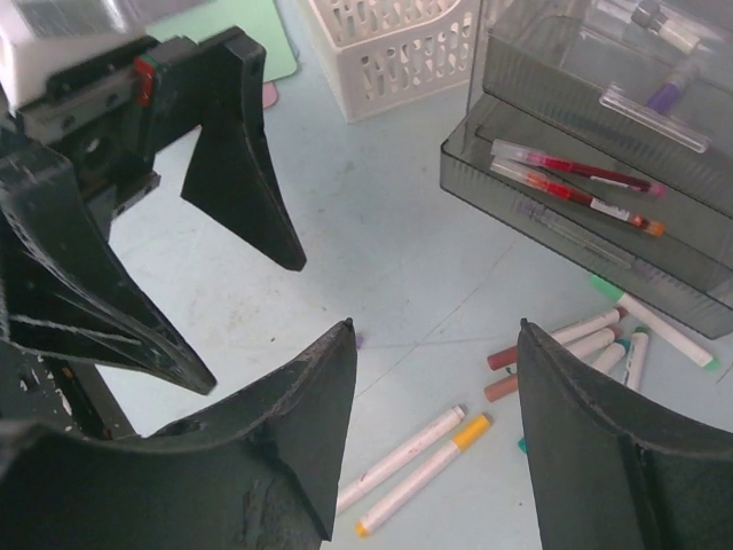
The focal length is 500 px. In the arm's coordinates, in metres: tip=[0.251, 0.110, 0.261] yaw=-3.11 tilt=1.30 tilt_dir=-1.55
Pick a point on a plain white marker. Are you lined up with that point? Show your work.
Plain white marker: pixel (385, 469)
Where the gripper would land if lowered straight down: (425, 424)
Offset right in the image ≈ -0.029 m
Offset up in the image ≈ -0.032 m
Image right, in the arm's axes = (cos(yaw), sin(yaw)) = (cos(-3.11), sin(-3.11)) = (-1.000, -0.032)
Image up, in the arm's axes = (-sin(yaw), cos(yaw)) = (0.032, -1.000)
Move = offset right × image right + offset up × image up = -0.029 × (-1.000, -0.032) + (-0.032) × (0.032, -1.000) = (0.028, 0.033) m
Target = tip + move = (0.251, 0.110) + (0.028, 0.033) = (0.279, 0.143) m
Distance to move = √(0.028² + 0.033²) = 0.043 m
Lined up (within 0.02 m)? 0.043 ≥ 0.02, so no
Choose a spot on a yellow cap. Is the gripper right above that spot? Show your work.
Yellow cap: pixel (479, 424)
Where the gripper would land if lowered straight down: (425, 424)
Offset right in the image ≈ 0.041 m
Offset up in the image ≈ 0.001 m
Image right, in the arm's axes = (cos(yaw), sin(yaw)) = (cos(-3.11), sin(-3.11)) = (-1.000, -0.032)
Image up, in the arm's axes = (-sin(yaw), cos(yaw)) = (0.032, -1.000)
Move = offset right × image right + offset up × image up = 0.041 × (-1.000, -0.032) + 0.001 × (0.032, -1.000) = (-0.041, -0.002) m
Target = tip + move = (0.251, 0.110) + (-0.041, -0.002) = (0.210, 0.108) m
Distance to move = √((-0.041)² + (-0.002)²) = 0.041 m
Lined up (within 0.02 m)? 0.041 ≥ 0.02, so no
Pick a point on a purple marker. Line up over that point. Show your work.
Purple marker: pixel (661, 97)
Where the gripper would land if lowered straight down: (425, 424)
Offset right in the image ≈ 0.165 m
Offset up in the image ≈ 0.213 m
Image right, in the arm's axes = (cos(yaw), sin(yaw)) = (cos(-3.11), sin(-3.11)) = (-1.000, -0.032)
Image up, in the arm's axes = (-sin(yaw), cos(yaw)) = (0.032, -1.000)
Move = offset right × image right + offset up × image up = 0.165 × (-1.000, -0.032) + 0.213 × (0.032, -1.000) = (-0.158, -0.218) m
Target = tip + move = (0.251, 0.110) + (-0.158, -0.218) = (0.093, -0.108) m
Distance to move = √((-0.158)² + (-0.218)²) = 0.269 m
Already lined up (within 0.02 m)? 0.269 ≥ 0.02, so no
